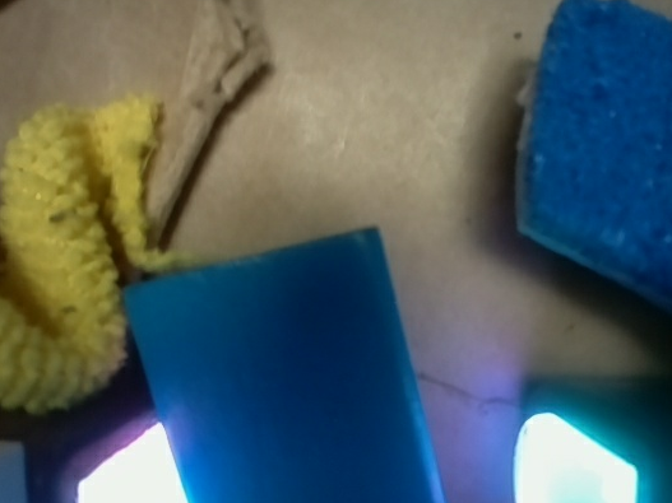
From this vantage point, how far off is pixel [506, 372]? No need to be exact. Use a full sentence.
Looking through the camera, pixel [506, 372] is about 3 inches away.
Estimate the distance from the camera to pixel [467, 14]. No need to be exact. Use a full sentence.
The camera depth at pixel [467, 14] is 3 inches.
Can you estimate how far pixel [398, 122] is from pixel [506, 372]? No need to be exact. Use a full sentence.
The distance of pixel [506, 372] from pixel [398, 122] is about 2 inches.
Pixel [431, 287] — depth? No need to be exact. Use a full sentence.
In this image, the depth of pixel [431, 287] is roughly 3 inches.
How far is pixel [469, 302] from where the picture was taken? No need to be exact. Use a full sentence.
Pixel [469, 302] is at a depth of 3 inches.
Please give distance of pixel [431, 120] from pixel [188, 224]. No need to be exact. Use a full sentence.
The straight-line distance between pixel [431, 120] and pixel [188, 224] is 2 inches.
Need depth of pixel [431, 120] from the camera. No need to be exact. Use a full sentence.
Pixel [431, 120] appears at a camera distance of 3 inches.
